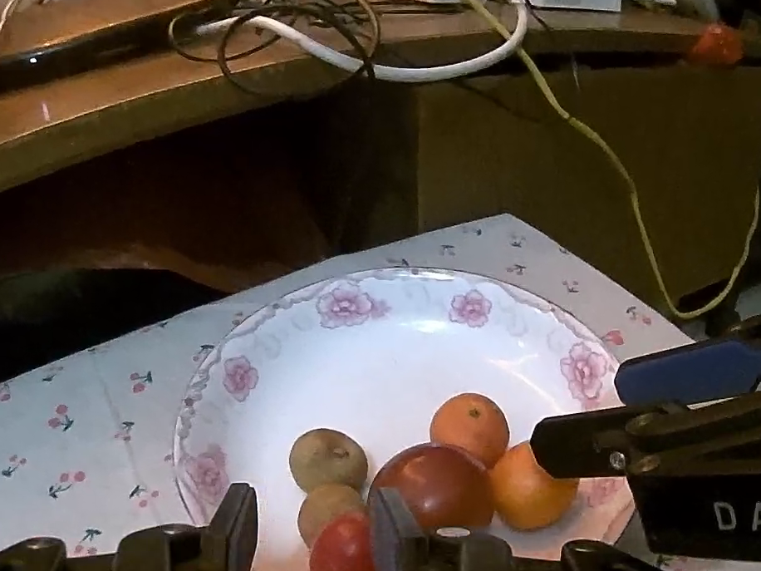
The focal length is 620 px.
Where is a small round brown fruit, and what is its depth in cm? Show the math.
Position in the image: (323, 456)
Opposite edges: (289, 461), (365, 457)
Size in the image = √((365 − 289)² + (461 − 457)²) = 76 px
Physical size ≈ 2.8 cm
Depth = focal length × physical size / size in the image = 620 × 2.8 / 76 = 22.8 cm
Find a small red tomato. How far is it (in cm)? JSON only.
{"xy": [341, 565], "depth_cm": 17.9}
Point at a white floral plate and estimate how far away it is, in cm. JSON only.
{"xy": [360, 355], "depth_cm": 29.1}
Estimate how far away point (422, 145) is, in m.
0.356
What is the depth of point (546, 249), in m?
0.363
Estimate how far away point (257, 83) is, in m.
0.283
